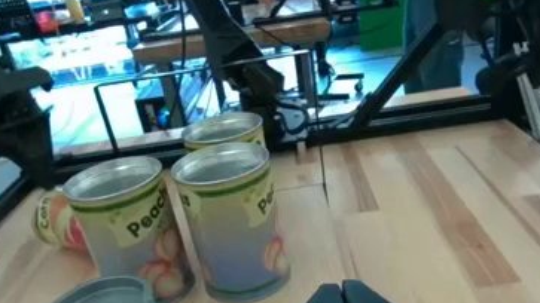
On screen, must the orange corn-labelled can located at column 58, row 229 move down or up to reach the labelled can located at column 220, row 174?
Up.
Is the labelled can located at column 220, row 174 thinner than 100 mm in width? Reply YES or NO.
YES.
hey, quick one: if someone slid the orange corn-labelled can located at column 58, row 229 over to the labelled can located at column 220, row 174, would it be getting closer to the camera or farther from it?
Closer.
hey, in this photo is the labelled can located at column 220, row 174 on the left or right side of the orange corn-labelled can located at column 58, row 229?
Right.
